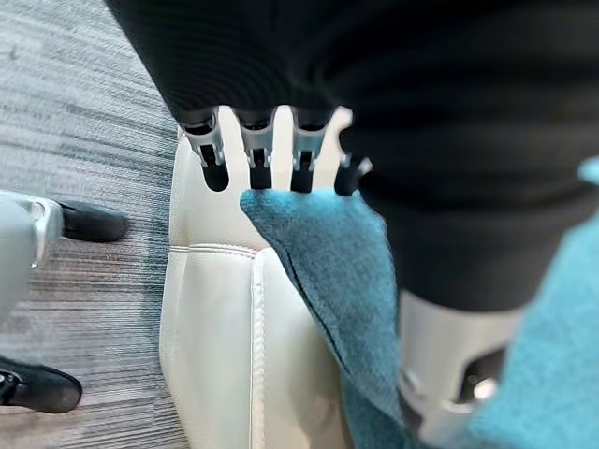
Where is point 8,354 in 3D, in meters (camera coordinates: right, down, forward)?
(-0.475, 0.182, 0.462)

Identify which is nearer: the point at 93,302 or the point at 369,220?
the point at 369,220

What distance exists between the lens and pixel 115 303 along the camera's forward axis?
1.767 feet

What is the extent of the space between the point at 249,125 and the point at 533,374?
14.7 cm

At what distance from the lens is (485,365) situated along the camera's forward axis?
0.064 metres

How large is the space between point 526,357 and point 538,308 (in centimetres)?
1.9

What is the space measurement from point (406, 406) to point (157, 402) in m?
0.635

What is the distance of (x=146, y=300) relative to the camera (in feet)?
1.850

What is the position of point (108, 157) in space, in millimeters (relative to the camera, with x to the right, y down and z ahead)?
(-362, -153, 538)

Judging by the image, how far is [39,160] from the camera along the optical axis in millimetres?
491

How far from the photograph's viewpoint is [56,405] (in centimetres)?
47.4

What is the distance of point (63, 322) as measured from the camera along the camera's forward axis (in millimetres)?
499

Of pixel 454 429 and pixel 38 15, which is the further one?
pixel 38 15

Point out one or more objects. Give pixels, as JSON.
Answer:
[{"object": "blue cloth", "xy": [328, 253]}]

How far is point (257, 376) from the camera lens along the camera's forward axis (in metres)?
0.235

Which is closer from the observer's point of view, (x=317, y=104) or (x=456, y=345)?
(x=456, y=345)

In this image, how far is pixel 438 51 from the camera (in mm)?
43

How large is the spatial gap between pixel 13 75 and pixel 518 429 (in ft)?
2.503
